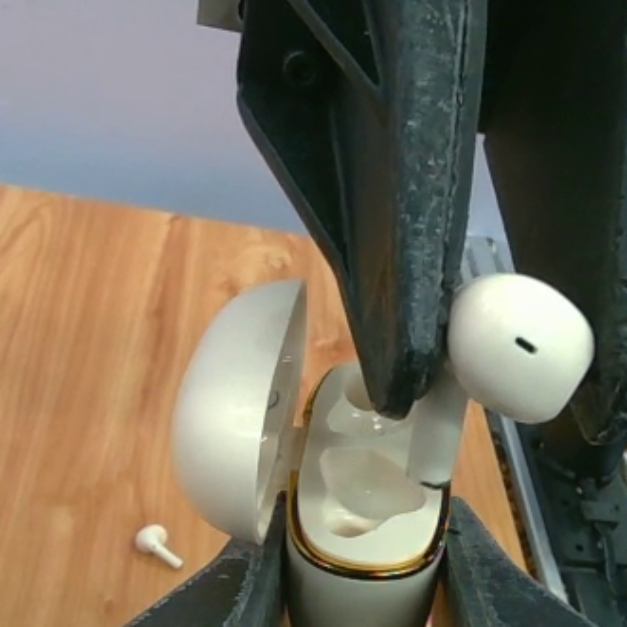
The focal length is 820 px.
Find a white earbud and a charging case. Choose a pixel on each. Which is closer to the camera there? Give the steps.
White earbud: pixel (518, 328), depth ≈ 8.6 cm
Charging case: pixel (368, 521), depth ≈ 10.9 cm
Depths: 8.6 < 10.9
Closer: white earbud
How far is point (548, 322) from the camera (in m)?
0.09
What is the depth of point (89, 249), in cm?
67.1
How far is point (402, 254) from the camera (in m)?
0.09
